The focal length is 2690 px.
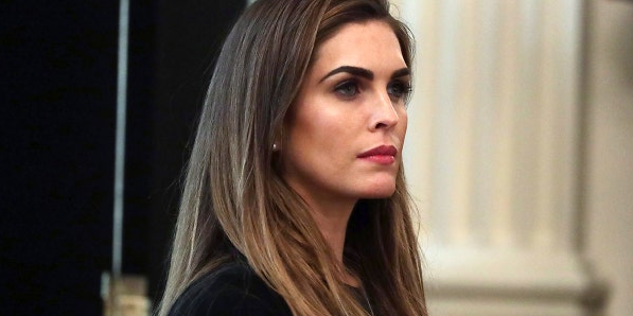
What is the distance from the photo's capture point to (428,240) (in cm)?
760

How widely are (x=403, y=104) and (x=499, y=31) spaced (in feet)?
9.46

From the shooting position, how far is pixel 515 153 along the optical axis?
7.63 m

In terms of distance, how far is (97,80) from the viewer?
7.69 m

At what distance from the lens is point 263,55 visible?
14.8ft

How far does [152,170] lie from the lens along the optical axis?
755cm

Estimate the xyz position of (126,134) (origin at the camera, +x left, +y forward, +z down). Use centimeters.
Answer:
(54, 762, -7)

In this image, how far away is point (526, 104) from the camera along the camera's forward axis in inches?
300

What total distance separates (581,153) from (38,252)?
1.61 metres

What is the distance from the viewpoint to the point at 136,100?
7601mm

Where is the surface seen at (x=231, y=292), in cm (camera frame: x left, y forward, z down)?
(13, 406, 20)

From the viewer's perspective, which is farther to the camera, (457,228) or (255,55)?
(457,228)

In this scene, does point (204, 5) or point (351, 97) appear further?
point (204, 5)

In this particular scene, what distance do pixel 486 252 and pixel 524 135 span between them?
352mm

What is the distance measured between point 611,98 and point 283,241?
3.68 m

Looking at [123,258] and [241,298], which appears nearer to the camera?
[241,298]

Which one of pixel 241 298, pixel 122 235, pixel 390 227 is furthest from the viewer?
pixel 122 235

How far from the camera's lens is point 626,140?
7966 mm

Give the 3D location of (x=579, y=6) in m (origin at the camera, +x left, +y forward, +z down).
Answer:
(-0.75, 7.71, -0.43)

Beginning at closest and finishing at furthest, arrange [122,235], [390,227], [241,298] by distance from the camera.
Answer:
[241,298], [390,227], [122,235]

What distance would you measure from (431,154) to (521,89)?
32cm

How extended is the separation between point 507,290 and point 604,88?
771 mm

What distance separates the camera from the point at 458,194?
763 centimetres
